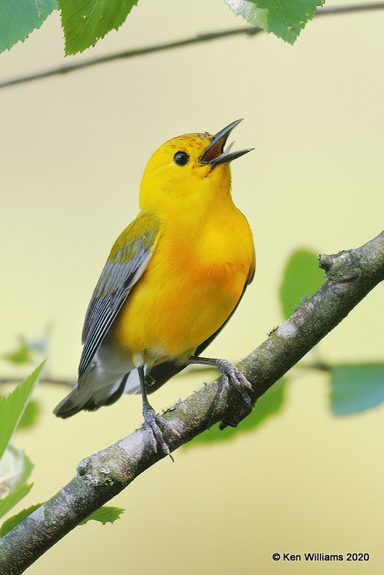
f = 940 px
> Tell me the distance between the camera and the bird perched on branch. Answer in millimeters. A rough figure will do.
372 mm
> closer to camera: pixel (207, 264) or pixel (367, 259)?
pixel (367, 259)
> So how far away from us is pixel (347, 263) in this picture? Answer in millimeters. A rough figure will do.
272 mm
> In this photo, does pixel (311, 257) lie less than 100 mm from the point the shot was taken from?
no
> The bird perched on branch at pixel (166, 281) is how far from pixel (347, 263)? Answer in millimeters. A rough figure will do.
114 mm
